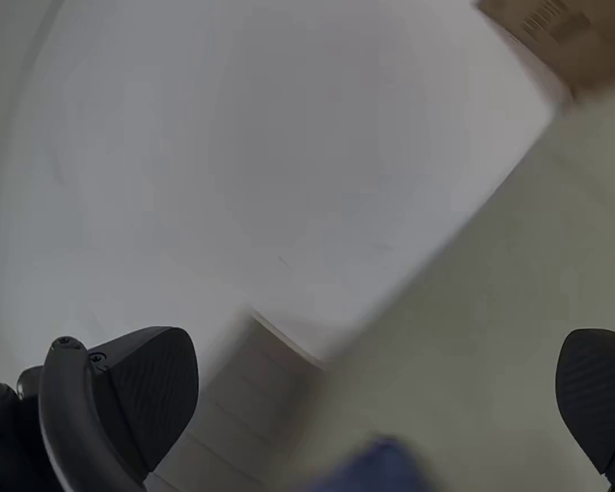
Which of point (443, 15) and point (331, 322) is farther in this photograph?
point (331, 322)

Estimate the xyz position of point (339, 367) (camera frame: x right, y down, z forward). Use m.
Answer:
(0.087, 0.396, 1.011)

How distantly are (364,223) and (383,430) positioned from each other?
2.488ft

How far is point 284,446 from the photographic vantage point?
2.706ft

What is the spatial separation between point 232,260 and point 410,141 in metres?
0.862

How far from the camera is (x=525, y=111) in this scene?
0.891 m

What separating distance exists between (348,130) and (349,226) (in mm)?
351

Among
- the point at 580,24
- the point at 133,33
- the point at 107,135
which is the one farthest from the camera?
the point at 107,135

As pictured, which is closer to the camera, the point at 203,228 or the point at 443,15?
the point at 443,15

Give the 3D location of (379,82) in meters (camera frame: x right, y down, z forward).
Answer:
(0.239, -0.568, 1.001)

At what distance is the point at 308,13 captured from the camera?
982 mm

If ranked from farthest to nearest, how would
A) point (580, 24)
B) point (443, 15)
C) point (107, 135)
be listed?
point (107, 135) > point (443, 15) > point (580, 24)

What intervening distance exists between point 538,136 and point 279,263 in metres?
1.117

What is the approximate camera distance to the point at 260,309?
1.407 meters

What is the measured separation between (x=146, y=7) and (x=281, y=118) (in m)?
0.931

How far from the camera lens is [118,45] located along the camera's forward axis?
1.226 meters

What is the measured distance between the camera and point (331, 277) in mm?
1276

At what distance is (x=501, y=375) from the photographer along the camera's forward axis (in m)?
0.430

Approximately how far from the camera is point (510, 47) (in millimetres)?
828

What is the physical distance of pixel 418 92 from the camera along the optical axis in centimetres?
97.7

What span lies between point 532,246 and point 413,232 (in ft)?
1.868

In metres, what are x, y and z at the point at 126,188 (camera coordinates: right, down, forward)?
(-0.882, -0.227, 1.416)

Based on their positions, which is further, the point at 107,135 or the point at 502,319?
the point at 107,135
